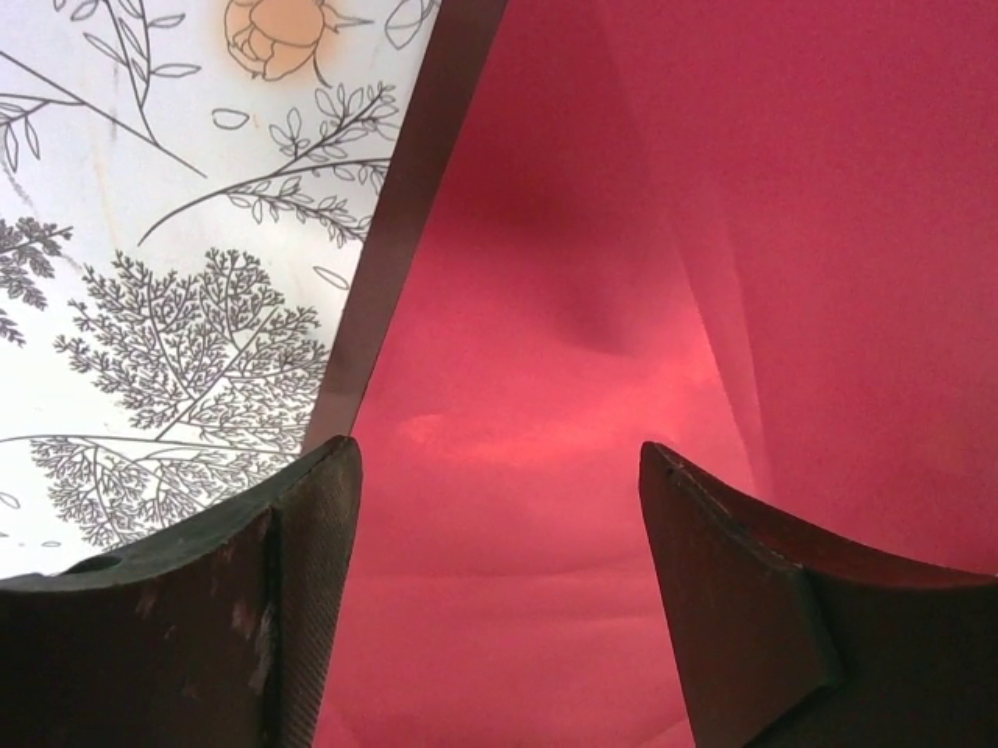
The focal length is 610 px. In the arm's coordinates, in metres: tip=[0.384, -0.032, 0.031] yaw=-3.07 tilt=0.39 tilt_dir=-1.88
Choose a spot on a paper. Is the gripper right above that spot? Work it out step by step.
Paper: pixel (624, 234)
Where the gripper would land: (486, 404)
Error right in the picture: about 0.033 m
Error up in the picture: about 0.047 m
Picture right, in the arm's axes = (cos(yaw), sin(yaw)) = (cos(-3.07), sin(-3.07)) = (-0.997, -0.072)
Picture up, in the arm's axes = (-sin(yaw), cos(yaw)) = (0.072, -0.997)
Move = error right * picture right + error up * picture up = 0.033 * (-0.997, -0.072) + 0.047 * (0.072, -0.997) = (-0.030, -0.049) m
New position = tip + move = (0.384, -0.032) + (-0.030, -0.049) = (0.354, -0.081) m
Length of the move = sqrt((-0.030)^2 + (-0.049)^2) = 0.057 m
Lined up (within 0.02 m)? 0.057 >= 0.02, so no
